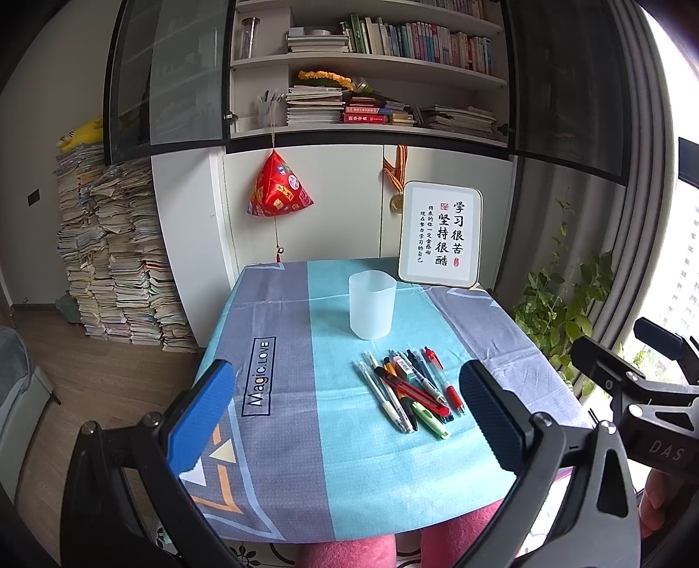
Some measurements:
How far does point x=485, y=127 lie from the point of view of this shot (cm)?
Approximately 85.7 centimeters.
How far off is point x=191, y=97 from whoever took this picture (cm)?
Point x=191, y=97 sits about 58.0 centimeters away.
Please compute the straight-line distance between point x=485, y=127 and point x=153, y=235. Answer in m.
The distance is about 1.392 meters.
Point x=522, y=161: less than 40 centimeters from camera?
no
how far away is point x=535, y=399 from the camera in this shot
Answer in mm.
That's 308 millimeters.
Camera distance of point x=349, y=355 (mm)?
I'd estimate 414 millimeters.
